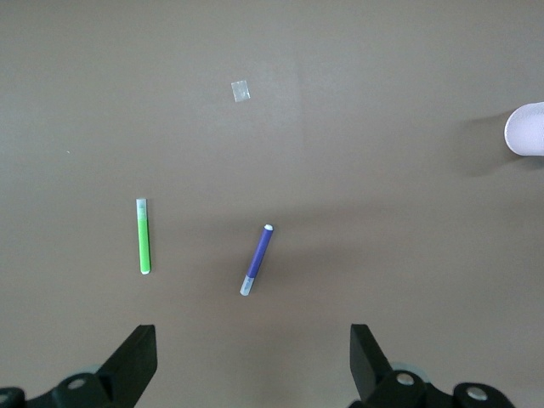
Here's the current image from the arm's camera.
What's the camera's distance to the point at (382, 370)?
4.5 inches.
What distance is the purple pen located at (257, 259) from the camera at?
22.4 inches.
At what distance from the camera does the point at (196, 388) appear?
24.7 inches.
what is distance between the point at (403, 223) and the purple pen located at (257, 259)
10.1 inches.
